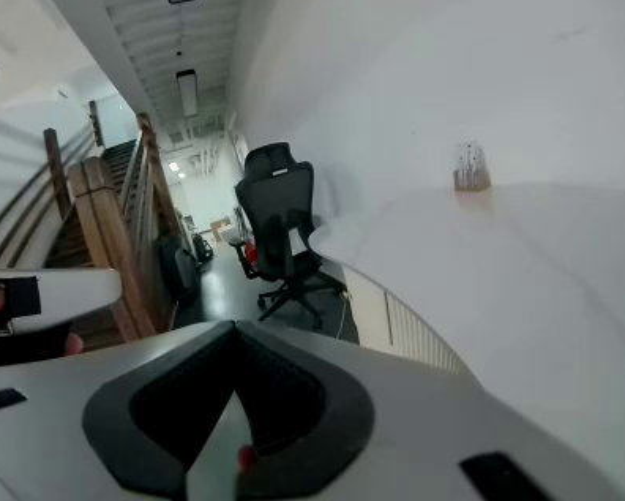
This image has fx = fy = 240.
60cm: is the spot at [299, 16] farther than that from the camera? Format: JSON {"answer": true}
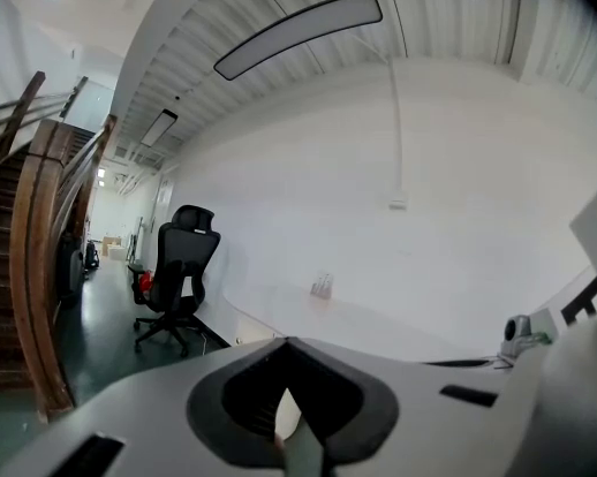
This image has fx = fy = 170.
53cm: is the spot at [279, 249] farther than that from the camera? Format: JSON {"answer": true}
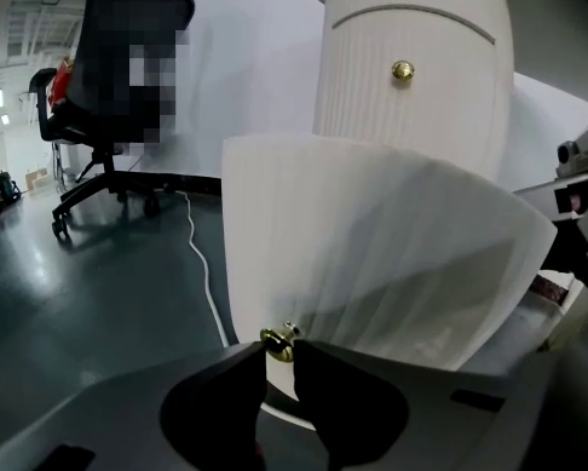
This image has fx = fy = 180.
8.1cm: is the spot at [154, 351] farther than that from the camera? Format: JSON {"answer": true}
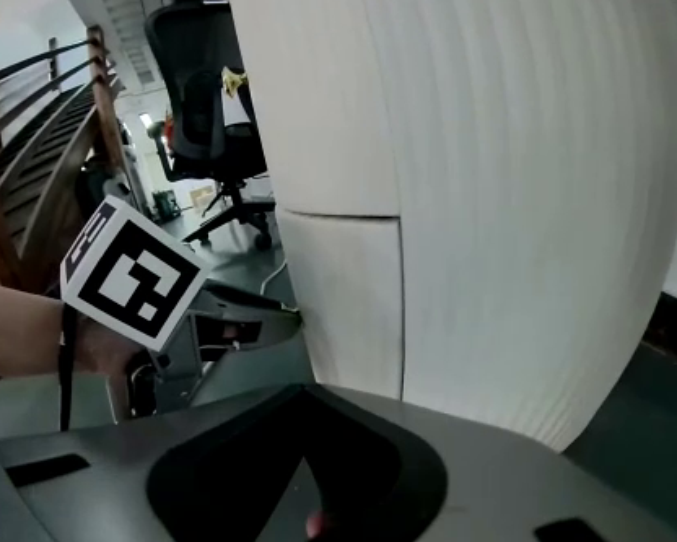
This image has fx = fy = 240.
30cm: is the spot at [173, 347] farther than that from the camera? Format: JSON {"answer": false}
